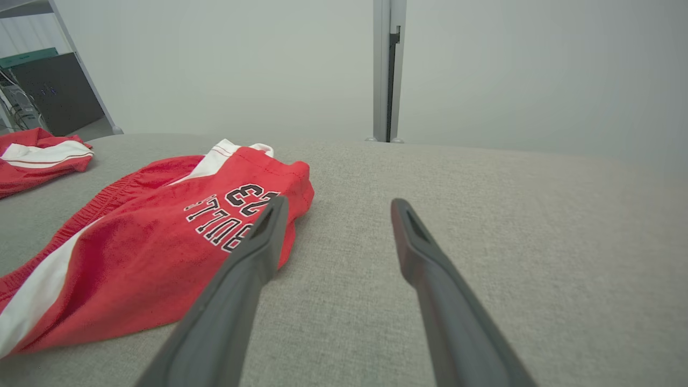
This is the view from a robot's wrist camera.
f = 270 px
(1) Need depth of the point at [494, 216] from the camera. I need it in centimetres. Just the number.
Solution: 24.3
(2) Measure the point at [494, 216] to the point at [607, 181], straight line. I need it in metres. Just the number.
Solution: 0.168
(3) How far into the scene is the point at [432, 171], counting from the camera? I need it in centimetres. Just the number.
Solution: 31.6
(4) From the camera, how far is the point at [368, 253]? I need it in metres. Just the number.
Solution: 0.212
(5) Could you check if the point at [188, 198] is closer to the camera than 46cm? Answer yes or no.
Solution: yes
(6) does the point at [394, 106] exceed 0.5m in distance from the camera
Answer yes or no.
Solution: yes
